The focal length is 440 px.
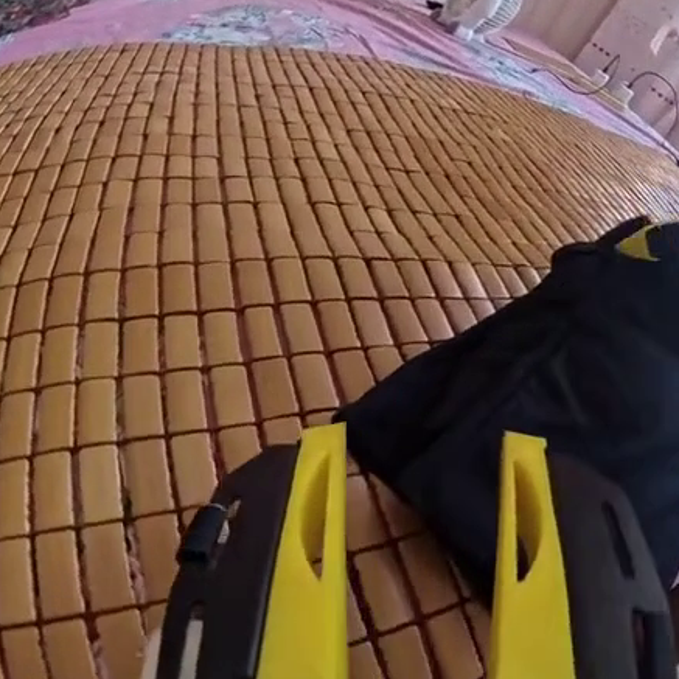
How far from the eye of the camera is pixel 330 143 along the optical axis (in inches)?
18.13

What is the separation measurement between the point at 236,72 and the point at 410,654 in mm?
666

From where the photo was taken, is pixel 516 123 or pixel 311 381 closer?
pixel 311 381

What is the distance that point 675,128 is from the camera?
4.361 feet

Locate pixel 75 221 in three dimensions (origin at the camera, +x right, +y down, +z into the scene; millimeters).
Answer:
(-206, -97, 310)

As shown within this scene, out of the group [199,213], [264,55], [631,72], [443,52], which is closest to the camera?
[199,213]

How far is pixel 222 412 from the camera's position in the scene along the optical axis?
9.31 inches

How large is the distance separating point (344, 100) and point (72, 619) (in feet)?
1.960

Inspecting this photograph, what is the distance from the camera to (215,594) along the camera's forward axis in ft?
0.232

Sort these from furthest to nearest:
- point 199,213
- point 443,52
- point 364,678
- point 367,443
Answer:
point 443,52 → point 199,213 → point 367,443 → point 364,678

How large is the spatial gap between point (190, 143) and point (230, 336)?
0.246m

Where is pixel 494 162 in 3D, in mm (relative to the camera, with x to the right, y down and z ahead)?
(192, -240, 533)

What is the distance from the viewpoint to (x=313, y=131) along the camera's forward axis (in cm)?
46.8

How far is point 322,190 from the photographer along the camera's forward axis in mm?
394

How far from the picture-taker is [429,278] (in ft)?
1.141

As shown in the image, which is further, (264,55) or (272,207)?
(264,55)

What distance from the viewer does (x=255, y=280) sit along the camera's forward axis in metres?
0.304

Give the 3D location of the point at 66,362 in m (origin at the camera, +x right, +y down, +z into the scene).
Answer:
(-0.161, 0.007, 0.234)

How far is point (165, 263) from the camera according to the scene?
29.8 centimetres

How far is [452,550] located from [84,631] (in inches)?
7.20

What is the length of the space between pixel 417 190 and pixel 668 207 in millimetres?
579

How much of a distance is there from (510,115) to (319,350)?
633 mm

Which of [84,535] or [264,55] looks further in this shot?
[264,55]
